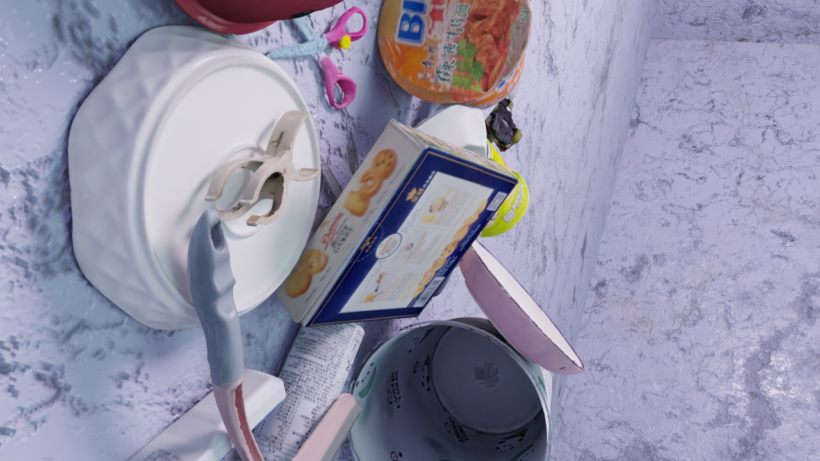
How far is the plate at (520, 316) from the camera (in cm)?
65.5
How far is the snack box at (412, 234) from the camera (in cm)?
52.7
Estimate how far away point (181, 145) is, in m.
0.377
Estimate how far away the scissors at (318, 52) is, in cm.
49.9
